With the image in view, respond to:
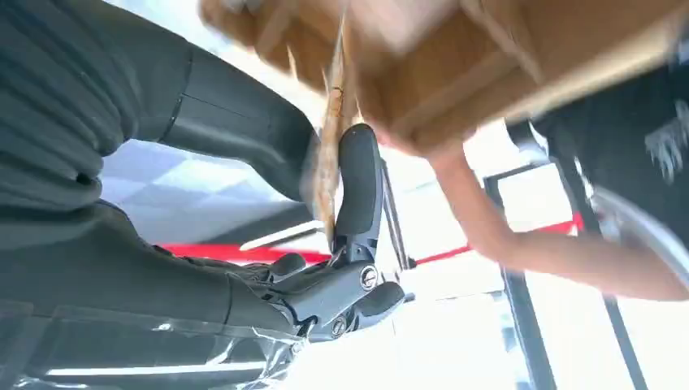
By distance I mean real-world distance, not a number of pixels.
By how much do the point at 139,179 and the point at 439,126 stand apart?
247.6 centimetres

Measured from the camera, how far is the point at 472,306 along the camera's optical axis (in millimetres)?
3351

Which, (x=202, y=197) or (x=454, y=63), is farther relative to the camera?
(x=202, y=197)

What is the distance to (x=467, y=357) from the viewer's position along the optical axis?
3261mm

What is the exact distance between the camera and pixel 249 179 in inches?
103.02

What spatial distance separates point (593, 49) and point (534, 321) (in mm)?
3206

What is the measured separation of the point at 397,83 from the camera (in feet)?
0.793

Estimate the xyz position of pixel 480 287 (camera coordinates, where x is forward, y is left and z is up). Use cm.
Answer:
(336.0, -129.9, -86.0)

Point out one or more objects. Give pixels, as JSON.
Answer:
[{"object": "thin tan card", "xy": [330, 158]}]

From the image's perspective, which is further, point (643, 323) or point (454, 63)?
point (643, 323)

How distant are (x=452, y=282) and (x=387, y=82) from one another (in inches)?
139.25

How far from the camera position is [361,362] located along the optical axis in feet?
10.377

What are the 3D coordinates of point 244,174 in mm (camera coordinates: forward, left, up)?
(2512, 721, 167)

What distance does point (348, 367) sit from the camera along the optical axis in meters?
3.041

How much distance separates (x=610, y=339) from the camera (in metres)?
2.599

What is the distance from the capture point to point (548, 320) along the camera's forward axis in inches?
111.47

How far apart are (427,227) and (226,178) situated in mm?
2129

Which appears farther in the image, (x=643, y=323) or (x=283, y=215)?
(x=283, y=215)
